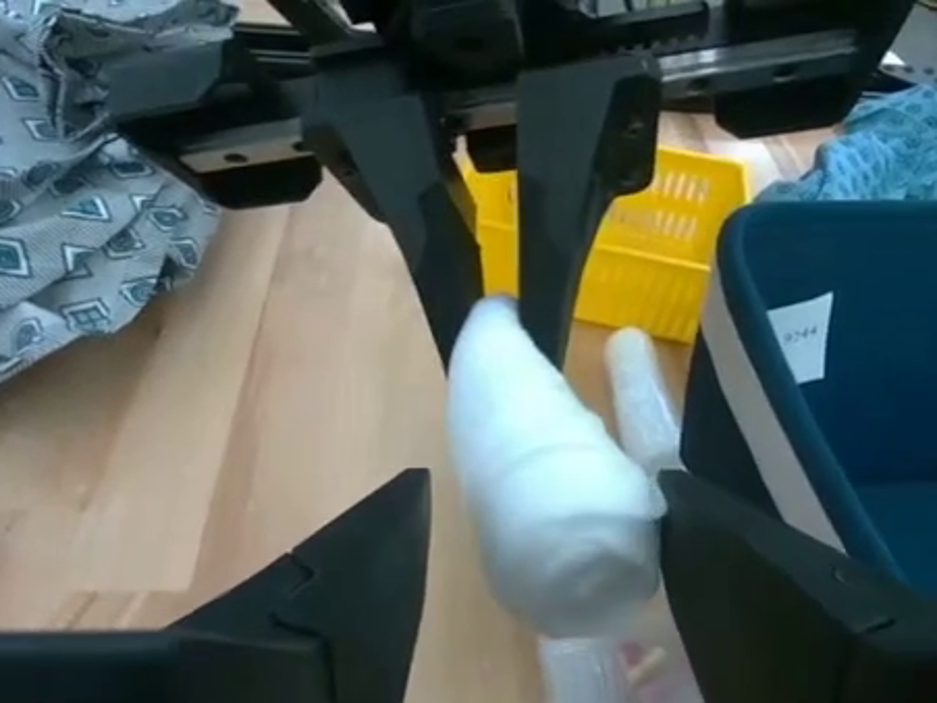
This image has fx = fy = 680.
Someone sees this photo reflected in a mirror. Which half, right or left, should they look at to find the part of the small yellow basket at column 651, row 256?
left
Hit the small yellow basket at column 651, row 256 sideways toward the farthest side edge of the frame. Which way is that, left or right?
left
